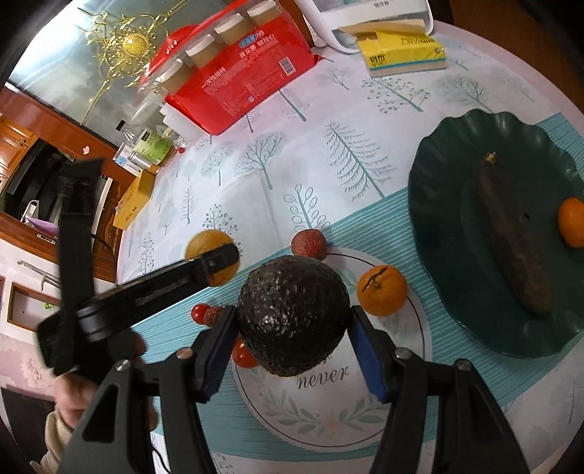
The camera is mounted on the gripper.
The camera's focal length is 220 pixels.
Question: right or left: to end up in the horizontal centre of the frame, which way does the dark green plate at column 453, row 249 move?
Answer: left

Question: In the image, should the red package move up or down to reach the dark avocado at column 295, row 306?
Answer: down

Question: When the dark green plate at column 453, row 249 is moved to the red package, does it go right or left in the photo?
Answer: left

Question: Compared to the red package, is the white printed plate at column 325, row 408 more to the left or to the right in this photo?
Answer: right

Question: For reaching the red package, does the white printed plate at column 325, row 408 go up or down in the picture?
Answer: up

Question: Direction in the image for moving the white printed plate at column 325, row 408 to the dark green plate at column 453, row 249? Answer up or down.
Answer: up

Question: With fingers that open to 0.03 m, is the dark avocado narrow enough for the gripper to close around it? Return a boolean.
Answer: false

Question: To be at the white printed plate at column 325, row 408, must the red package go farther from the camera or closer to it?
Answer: closer

